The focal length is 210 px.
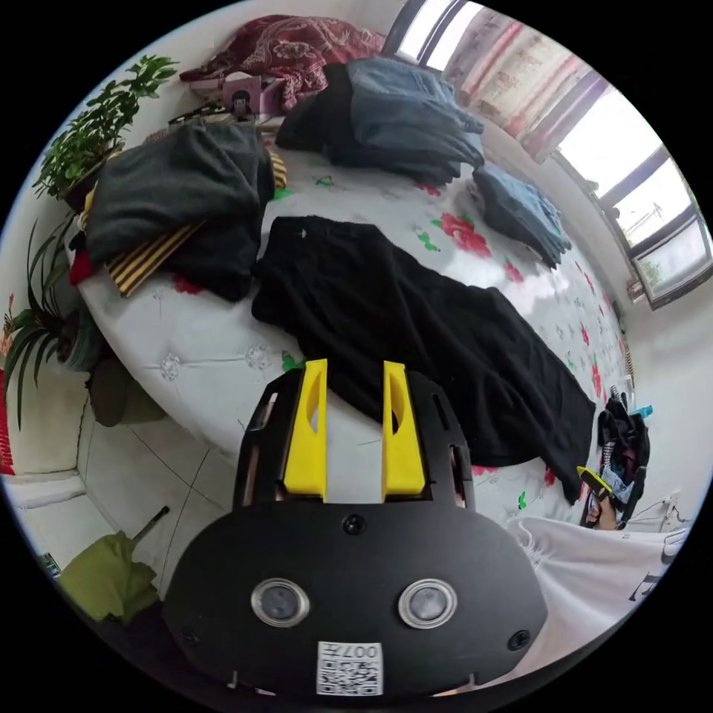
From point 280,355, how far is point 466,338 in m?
0.274

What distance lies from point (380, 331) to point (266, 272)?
166 millimetres

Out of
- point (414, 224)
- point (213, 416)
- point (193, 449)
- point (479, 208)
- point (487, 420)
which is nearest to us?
point (213, 416)

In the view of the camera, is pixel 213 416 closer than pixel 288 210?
Yes

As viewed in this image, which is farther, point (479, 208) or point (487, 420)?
point (479, 208)

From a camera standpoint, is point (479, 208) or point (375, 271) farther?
point (479, 208)

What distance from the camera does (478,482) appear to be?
0.270 m

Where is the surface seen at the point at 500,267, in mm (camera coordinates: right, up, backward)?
(351, 234, -414)

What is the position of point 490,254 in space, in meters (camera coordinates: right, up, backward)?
(0.326, 0.268, -0.415)

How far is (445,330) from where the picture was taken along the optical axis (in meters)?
0.262

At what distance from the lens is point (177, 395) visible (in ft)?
0.646

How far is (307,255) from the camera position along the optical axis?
9.99 inches

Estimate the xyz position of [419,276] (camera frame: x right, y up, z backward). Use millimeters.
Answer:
(97, 138, -310)

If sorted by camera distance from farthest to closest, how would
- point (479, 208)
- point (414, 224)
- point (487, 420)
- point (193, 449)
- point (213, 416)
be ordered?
point (193, 449) > point (479, 208) > point (414, 224) > point (487, 420) > point (213, 416)

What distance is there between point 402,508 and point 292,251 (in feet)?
0.978

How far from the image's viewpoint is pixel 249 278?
0.771 feet

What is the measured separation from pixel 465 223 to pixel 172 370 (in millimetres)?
661

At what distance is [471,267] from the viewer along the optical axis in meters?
0.378

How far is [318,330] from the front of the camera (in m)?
0.239

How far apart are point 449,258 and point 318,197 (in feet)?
0.940

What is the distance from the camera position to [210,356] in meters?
0.219

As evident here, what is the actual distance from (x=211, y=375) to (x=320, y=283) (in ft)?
0.582

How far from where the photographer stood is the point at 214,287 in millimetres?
227
